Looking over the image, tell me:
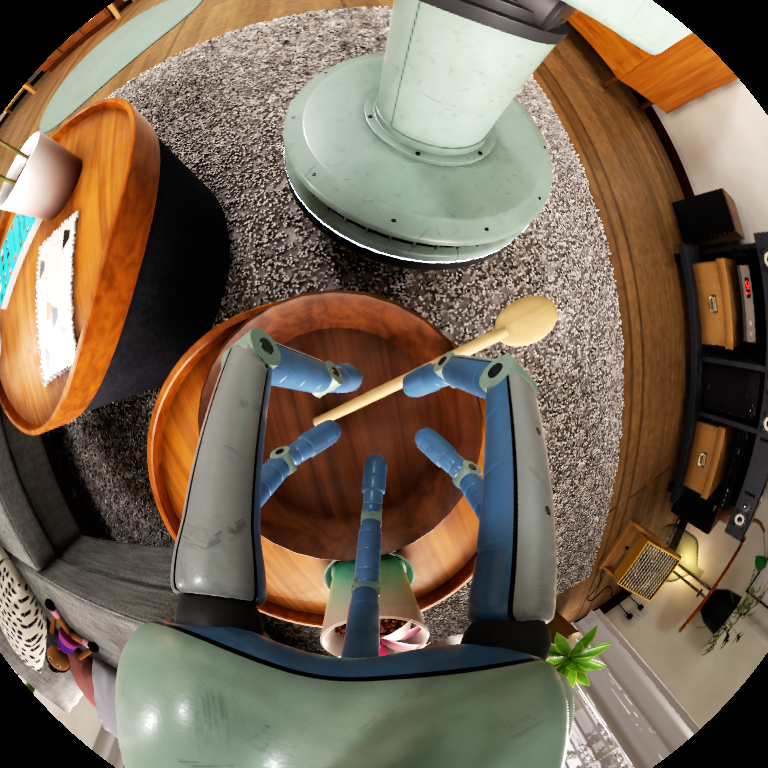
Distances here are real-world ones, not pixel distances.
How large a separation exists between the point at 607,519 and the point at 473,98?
1.295 metres

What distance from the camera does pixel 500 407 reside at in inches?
2.61

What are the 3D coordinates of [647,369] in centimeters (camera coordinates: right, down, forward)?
(92.9, -5.1, 68.8)

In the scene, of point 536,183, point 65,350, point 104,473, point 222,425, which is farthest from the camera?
point 104,473

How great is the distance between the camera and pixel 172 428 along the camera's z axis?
26.8 cm

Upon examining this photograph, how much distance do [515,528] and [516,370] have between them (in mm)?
48

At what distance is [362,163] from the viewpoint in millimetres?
281

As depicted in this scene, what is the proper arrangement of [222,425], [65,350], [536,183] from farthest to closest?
[536,183]
[65,350]
[222,425]

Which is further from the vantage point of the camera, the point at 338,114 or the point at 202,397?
the point at 338,114

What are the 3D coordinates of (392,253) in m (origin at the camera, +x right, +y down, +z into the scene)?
(0.012, -0.182, 0.365)

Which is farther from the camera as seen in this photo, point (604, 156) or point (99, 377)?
point (604, 156)

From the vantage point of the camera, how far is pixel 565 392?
64.2cm

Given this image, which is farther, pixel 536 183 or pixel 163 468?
pixel 536 183

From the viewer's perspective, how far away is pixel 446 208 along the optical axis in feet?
0.986

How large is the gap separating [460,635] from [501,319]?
4.096 ft

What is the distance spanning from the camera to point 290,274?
538 millimetres

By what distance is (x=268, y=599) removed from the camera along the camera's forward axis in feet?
1.051

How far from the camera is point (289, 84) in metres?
0.426

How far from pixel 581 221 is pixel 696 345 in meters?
0.754

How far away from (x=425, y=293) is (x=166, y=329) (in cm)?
50.2

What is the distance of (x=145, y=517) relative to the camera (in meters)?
0.587

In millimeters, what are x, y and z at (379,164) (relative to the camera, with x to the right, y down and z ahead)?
(-6, -278, 283)

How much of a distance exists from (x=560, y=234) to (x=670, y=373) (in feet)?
2.537
